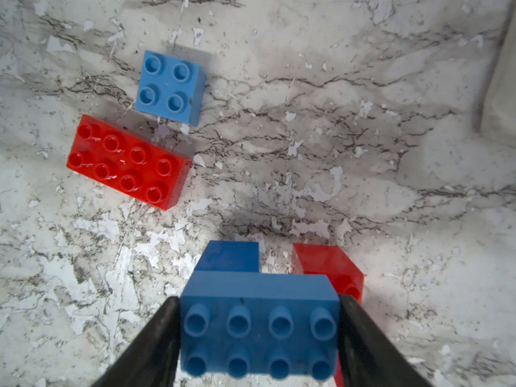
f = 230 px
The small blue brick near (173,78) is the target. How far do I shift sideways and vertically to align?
Slide 0.047 metres to the left and 0.078 metres up.
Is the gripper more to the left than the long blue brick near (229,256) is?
no
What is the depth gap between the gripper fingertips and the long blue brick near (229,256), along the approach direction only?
Around 0.033 metres forward.
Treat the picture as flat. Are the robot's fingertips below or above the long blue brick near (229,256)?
The robot's fingertips appear below the long blue brick near (229,256) in the picture.
